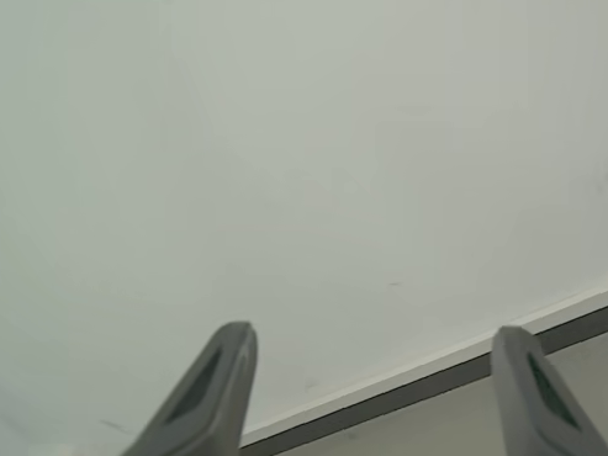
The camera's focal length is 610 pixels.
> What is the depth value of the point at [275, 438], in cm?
Maybe 93.7 cm.
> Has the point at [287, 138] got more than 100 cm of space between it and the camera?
No.
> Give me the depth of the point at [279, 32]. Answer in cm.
Estimated at 65.5 cm.
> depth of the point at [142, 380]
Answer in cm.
It's about 93.5 cm away.
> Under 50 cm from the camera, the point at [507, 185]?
No.
